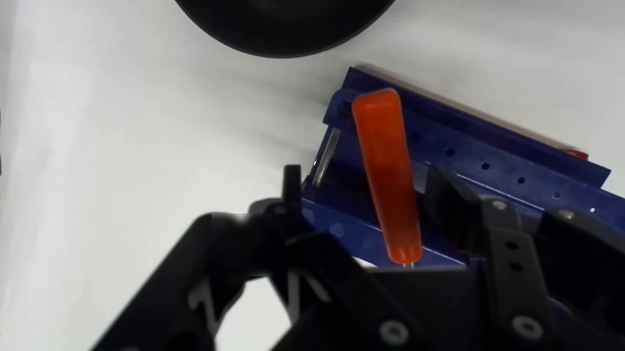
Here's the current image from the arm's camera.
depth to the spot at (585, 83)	27 cm
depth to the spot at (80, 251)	37 cm
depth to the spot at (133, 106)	34 cm
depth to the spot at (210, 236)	10 cm
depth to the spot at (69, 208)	37 cm
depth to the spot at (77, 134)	35 cm
